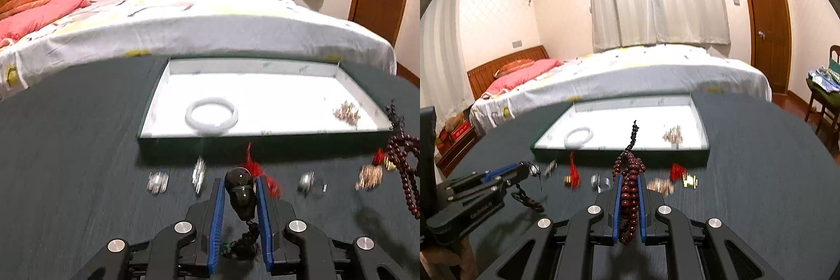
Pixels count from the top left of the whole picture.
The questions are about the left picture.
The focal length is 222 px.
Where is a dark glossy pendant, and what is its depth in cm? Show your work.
Position in the image: (240, 191)
Edge pixels: (237, 166), (243, 221)
Size in the image = √((243 - 237)² + (221 - 166)²) = 55 px
Real size ≈ 3.1 cm
Distance = focal length · real size / size in the image = 222 · 3.1 / 55 = 12.5 cm
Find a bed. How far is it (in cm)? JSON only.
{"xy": [201, 31], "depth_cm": 52.9}
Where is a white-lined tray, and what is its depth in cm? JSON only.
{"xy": [357, 89], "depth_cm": 34.5}
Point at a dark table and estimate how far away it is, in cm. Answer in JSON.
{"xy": [56, 176], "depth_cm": 18.6}
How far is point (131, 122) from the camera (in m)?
0.272
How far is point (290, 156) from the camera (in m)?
0.241
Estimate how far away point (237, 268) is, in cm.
14.5
